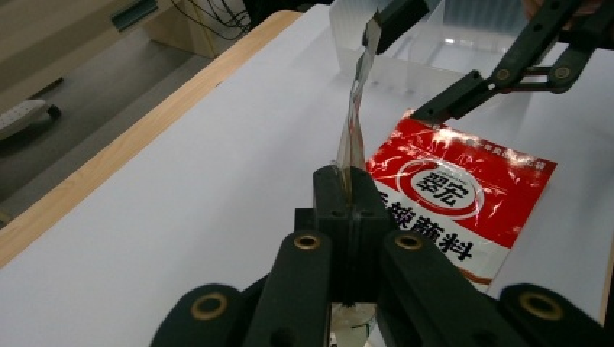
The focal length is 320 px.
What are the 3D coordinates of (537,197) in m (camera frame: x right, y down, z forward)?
(0.214, 0.022, 0.289)

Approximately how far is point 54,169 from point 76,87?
23.69 inches

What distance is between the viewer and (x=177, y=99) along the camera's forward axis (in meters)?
0.51

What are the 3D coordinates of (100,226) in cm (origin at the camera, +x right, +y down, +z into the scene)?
(-23.5, 6.0, 35.5)

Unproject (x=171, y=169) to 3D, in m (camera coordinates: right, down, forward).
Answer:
(-0.170, -0.004, 0.391)

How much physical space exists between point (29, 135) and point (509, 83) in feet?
6.45

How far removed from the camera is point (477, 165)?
0.32 m

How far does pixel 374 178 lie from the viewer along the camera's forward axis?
0.34 metres

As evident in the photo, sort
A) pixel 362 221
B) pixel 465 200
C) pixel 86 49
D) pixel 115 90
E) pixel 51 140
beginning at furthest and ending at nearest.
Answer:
pixel 115 90 > pixel 51 140 > pixel 86 49 > pixel 465 200 > pixel 362 221

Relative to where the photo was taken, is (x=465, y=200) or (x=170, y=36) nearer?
(x=465, y=200)

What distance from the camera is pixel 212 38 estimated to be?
158.4cm

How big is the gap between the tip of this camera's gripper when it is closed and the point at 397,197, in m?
0.22

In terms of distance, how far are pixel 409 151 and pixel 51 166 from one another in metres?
1.56

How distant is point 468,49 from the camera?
445 millimetres

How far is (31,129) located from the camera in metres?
1.52

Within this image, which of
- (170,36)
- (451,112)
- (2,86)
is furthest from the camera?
(170,36)

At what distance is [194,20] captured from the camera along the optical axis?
4.861 ft

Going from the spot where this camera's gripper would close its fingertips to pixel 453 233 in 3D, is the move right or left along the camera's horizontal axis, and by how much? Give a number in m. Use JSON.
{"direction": "right", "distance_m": 0.124}

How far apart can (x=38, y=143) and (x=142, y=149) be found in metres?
1.45

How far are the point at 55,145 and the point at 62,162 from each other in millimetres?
143

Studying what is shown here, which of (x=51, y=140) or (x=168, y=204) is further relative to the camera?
(x=51, y=140)

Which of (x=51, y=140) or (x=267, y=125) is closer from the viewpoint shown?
(x=267, y=125)

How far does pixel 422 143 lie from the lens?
350 mm

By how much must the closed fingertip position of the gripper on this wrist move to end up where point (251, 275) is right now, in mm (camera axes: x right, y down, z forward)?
(-62, 88, 181)

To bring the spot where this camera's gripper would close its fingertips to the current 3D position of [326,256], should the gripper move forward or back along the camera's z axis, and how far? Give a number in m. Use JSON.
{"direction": "back", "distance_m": 0.046}

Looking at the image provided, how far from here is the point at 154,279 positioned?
12.04 inches

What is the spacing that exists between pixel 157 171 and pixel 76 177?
143 millimetres
